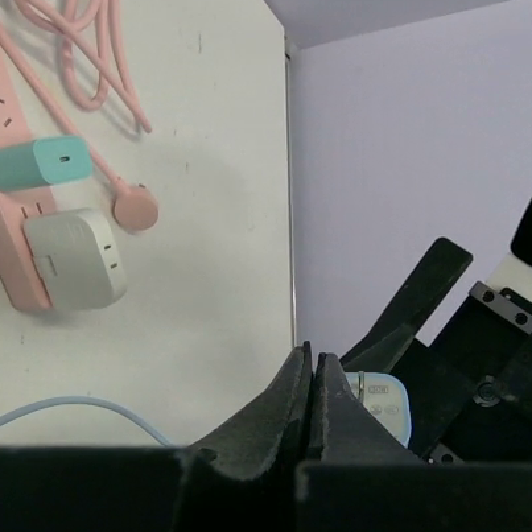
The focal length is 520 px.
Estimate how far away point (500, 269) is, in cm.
27.5
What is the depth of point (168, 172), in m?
0.531
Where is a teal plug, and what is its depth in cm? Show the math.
Location: (57, 159)
Edges: (34, 141), (42, 185)
Apparent span = √((42 − 34)² + (185 − 141)²) = 45 px
Actual span ≈ 2.5 cm
Depth = focal length × actual span / apparent span = 520 × 2.5 / 45 = 28.9 cm
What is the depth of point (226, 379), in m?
0.614
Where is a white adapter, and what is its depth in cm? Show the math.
Location: (71, 243)
Edges: (61, 212), (93, 308)
Apparent span = √((93 − 61)² + (308 − 212)²) = 101 px
Actual span ≈ 6.5 cm
Depth = focal length × actual span / apparent span = 520 × 6.5 / 101 = 33.5 cm
